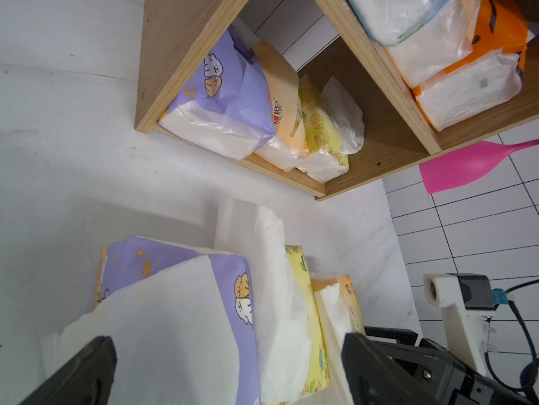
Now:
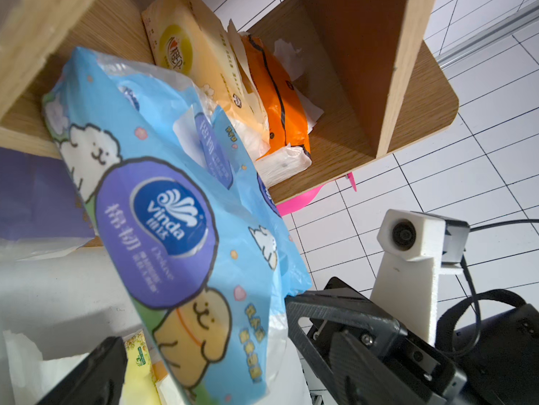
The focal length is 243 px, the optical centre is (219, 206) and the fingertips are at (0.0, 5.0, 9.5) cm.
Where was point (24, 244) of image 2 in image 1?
[232, 121]
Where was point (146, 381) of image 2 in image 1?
[308, 285]
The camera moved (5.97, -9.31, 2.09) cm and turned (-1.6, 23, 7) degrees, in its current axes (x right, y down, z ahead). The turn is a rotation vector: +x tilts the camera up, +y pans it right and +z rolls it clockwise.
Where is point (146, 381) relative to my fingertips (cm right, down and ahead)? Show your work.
Match in image 1: (308, 285)
Lens distortion: small
Without the rotation = (308, 285) rotated by (1.6, -23, -7) degrees = (214, 268)
Parallax in y = 268 - 381 = -113 px
Pixels from centre = 268 - 206 = 62 px
Depth = (focal length * move down - pixels from centre * move ahead) / parallax = (243 * (-9.31) - 62 * 2.09) / (-113) = (-2262.33 - 129.58) / (-113) = -2391.91 / (-113) = 21.2 cm
Right of the camera ~ -6.4 cm
Down from the camera ~ 14.4 cm
From the fingertips = (right, down, depth) - fingertips = (-6.4, 14.4, 21.2) - (0.0, 5.0, 9.5) = (-6.4, 9.4, 11.7) cm
Is that point where the fingertips would close? no
